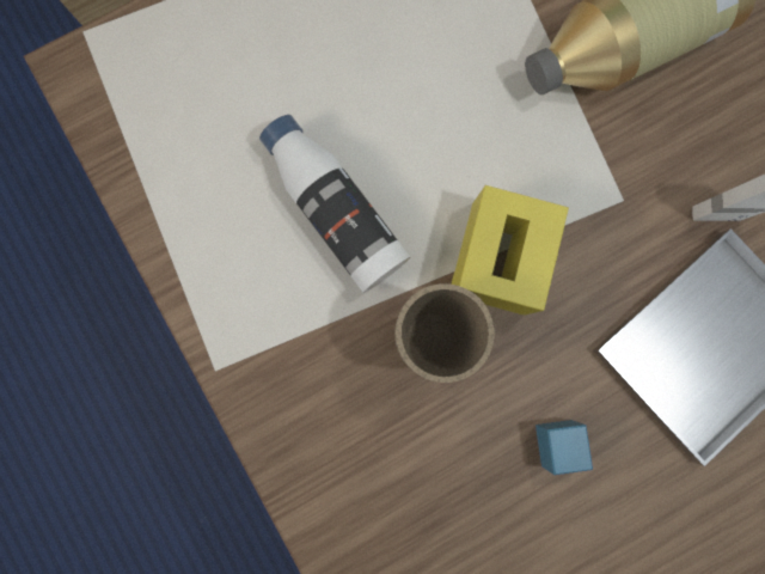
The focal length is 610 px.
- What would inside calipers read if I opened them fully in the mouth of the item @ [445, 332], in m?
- 0.053 metres
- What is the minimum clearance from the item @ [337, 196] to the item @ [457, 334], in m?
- 0.027 metres
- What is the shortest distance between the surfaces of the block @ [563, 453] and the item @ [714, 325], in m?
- 0.047 metres
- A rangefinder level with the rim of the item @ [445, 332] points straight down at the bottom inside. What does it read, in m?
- 0.086 metres
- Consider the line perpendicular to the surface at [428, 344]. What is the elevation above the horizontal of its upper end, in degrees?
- 90 degrees
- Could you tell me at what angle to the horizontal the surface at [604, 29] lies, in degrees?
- 32 degrees
